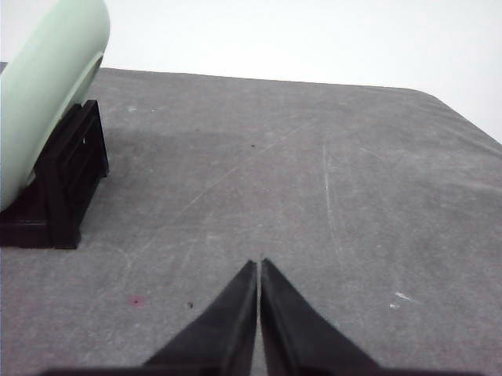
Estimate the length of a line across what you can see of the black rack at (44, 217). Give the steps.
Actual size ≈ 13.4 cm
Edge pixels: (31, 246), (92, 100)
Size in pixels = √((92 - 31)² + (246 - 100)²) = 158 px
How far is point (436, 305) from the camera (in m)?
0.26
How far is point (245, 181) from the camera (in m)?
0.38
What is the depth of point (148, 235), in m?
0.30
